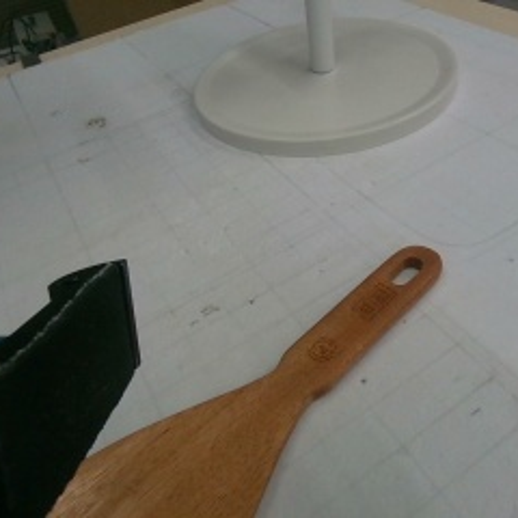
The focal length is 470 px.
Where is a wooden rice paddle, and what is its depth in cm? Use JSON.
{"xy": [184, 469], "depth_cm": 17.1}
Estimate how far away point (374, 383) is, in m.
0.193
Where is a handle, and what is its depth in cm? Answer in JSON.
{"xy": [324, 352], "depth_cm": 19.6}
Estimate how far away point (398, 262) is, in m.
0.228
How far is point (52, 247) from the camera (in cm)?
27.9
